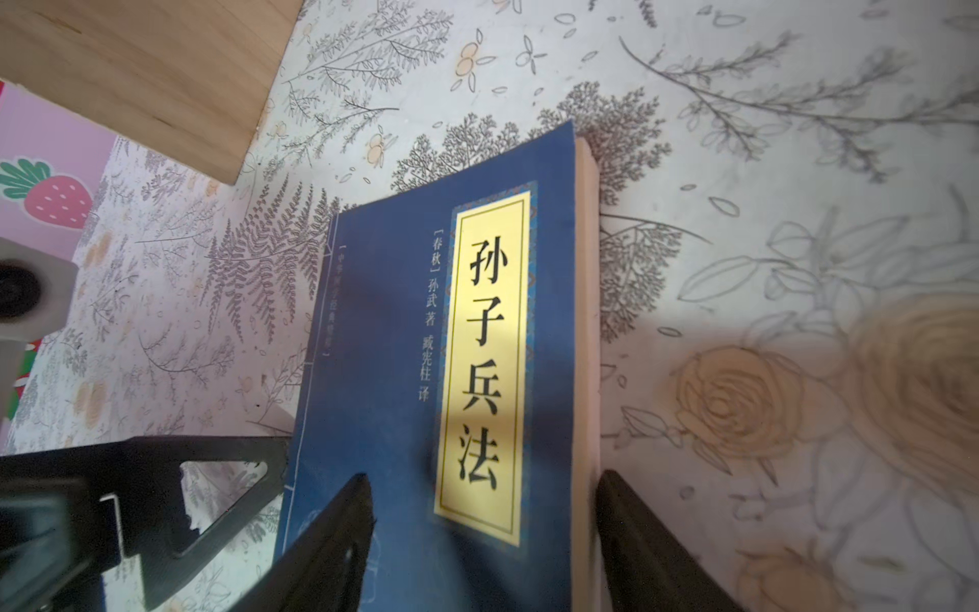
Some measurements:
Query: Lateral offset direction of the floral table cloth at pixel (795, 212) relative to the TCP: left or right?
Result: right
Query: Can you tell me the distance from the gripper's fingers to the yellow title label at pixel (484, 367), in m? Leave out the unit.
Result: 0.032
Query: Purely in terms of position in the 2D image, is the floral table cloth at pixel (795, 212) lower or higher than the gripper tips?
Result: higher
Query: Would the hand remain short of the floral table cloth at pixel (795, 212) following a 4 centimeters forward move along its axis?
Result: no
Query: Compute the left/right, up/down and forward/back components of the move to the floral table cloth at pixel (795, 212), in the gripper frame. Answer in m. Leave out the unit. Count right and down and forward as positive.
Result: 0.084, -0.066, 0.028
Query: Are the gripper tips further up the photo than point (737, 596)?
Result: yes
